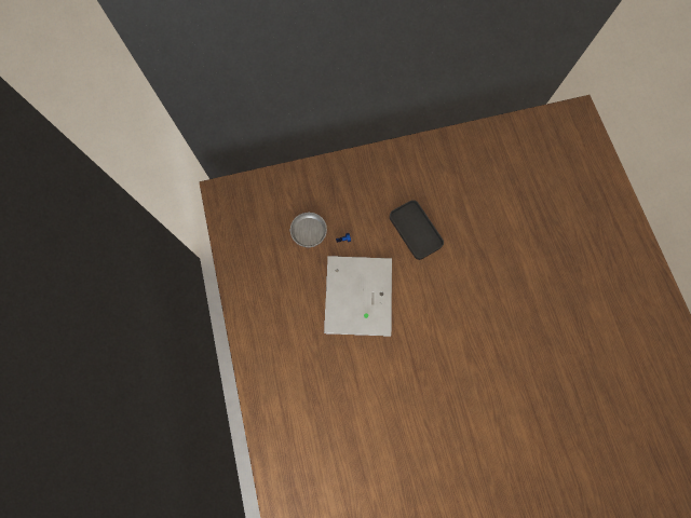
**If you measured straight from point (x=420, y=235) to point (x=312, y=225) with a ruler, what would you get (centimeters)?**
27.6

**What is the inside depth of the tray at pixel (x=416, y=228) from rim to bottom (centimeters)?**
1.2

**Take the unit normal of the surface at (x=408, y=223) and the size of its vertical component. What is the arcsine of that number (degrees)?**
90

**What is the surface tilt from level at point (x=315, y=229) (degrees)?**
1

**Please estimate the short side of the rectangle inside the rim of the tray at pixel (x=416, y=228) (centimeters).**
7.7

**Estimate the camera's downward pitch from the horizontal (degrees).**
74

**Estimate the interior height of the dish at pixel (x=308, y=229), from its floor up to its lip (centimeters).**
1.6

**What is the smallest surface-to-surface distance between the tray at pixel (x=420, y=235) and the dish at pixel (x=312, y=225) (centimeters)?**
16.3

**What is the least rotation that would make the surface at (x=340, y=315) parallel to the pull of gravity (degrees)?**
90

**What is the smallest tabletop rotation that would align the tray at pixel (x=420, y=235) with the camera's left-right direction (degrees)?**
60

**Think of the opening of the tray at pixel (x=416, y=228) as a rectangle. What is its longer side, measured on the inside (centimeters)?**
13.9

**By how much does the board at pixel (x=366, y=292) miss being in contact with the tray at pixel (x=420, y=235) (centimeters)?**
5.3

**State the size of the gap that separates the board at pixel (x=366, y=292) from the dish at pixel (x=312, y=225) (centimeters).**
3.7

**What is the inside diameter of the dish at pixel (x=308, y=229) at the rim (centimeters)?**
8.7

